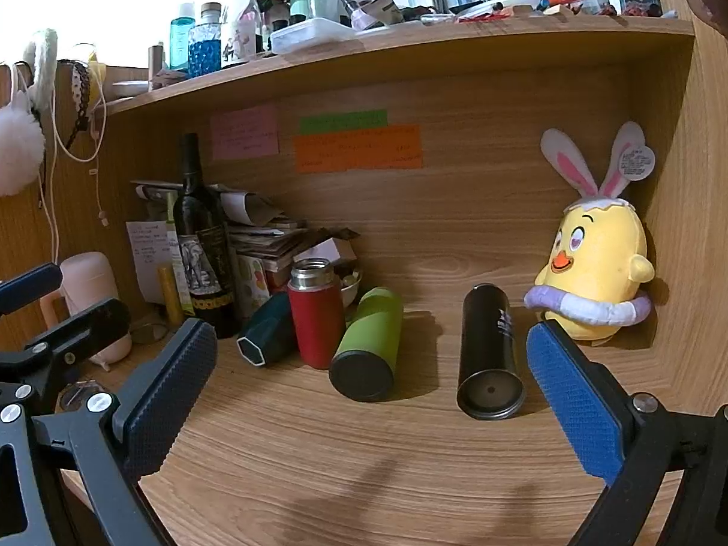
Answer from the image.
Taking depth into account, the dark green cup at pixel (268,337) and the red cup at pixel (315,314) are 2.8 inches apart.
Width-wise, the light green cup at pixel (367,344) comes in at 2.4 inches.
From the lens, the light green cup at pixel (367,344) is about 14.2 inches away.
Between the black cup at pixel (487,350) and the dark green cup at pixel (268,337), the one more in the foreground is the black cup.
